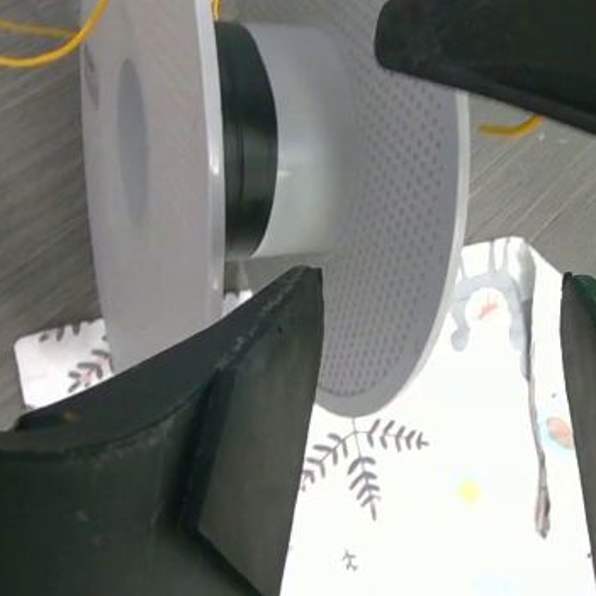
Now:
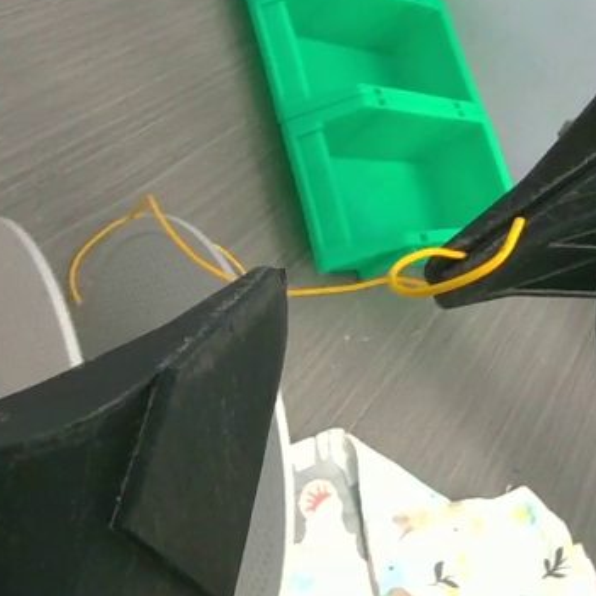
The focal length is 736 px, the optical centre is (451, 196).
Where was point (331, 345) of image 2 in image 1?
[523, 142]
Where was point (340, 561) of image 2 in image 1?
[502, 377]
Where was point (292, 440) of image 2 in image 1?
[467, 242]
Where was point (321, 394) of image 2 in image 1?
[504, 196]
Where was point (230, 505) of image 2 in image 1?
on the gripper
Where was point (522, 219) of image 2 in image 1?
moved
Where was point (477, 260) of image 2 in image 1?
moved
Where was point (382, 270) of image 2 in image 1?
hidden
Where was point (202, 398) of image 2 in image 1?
on the gripper
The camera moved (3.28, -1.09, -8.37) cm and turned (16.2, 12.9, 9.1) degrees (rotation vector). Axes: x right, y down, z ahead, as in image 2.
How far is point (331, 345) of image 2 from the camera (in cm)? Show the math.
Match in image 1: (523, 142)
Lens distortion: small
With the camera's turn undone = (523, 142) rotated by (-16.2, -12.9, -9.1) degrees = (363, 355)
Shift in x = 363 − 331 = 32 px
Pixels from centre = 363 − 451 = -88 px
Depth = (focal length × move right − pixels from centre × move ahead) / shift = (736 × 3.28 − (-88) × (-8.37)) / 32 = (2414.08 − 736.56) / 32 = 1677.52 / 32 = 52.4 cm
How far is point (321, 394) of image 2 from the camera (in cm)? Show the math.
Match in image 1: (504, 196)
Lens distortion: small
With the camera's turn undone = (504, 196) rotated by (-16.2, -12.9, -9.1) degrees = (352, 416)
Shift in x = 352 − 321 = 31 px
Pixels from centre = 352 − 451 = -99 px
Depth = (focal length × move right − pixels from centre × move ahead) / shift = (736 × 3.28 − (-99) × (-8.37)) / 31 = (2414.08 − 828.63) / 31 = 1585.45 / 31 = 51.1 cm
